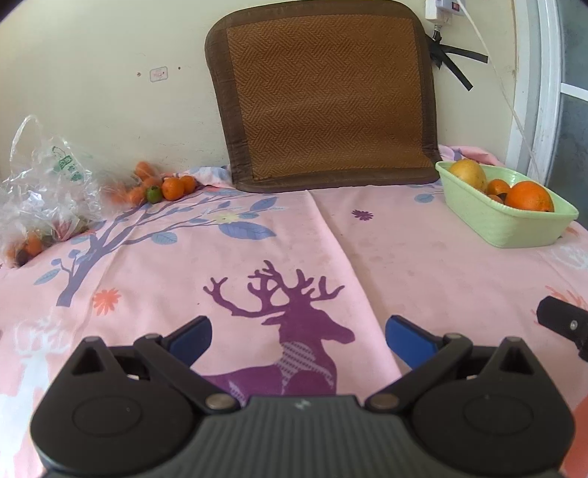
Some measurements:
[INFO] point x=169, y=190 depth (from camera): 410 mm.
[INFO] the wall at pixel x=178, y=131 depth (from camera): 444 mm.
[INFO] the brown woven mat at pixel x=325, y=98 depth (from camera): 426 mm.
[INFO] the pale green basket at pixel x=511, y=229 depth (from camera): 221 mm.
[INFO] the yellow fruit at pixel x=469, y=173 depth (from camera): 296 mm.
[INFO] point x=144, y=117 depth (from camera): 418 mm.
